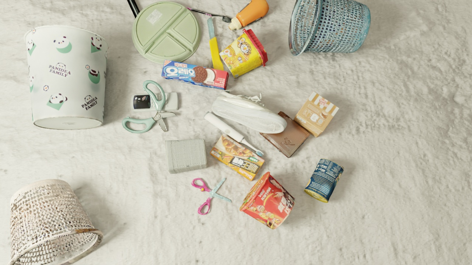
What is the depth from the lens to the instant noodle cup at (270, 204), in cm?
94.8
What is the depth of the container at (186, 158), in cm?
100.2
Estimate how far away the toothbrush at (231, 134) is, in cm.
104.8
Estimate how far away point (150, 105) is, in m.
1.07
